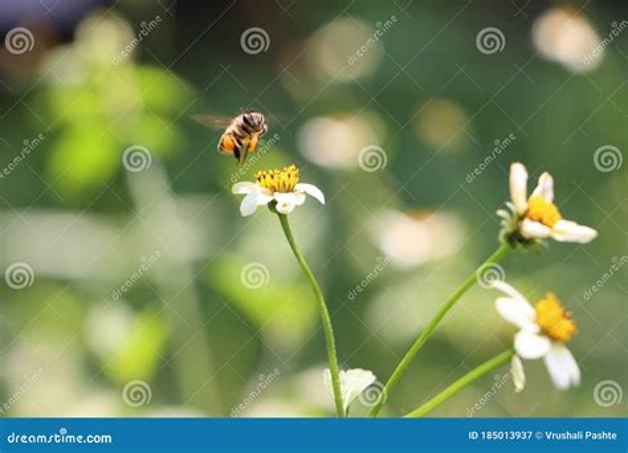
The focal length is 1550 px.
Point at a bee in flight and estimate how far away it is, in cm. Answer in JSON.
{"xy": [237, 133], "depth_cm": 31.0}
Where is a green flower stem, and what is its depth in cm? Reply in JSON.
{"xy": [322, 317], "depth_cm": 24.9}
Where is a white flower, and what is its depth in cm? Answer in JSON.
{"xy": [539, 335], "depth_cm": 25.9}
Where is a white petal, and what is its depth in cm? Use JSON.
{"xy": [518, 187], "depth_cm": 25.2}
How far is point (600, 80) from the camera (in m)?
0.395
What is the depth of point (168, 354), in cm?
34.1
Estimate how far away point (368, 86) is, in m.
0.395
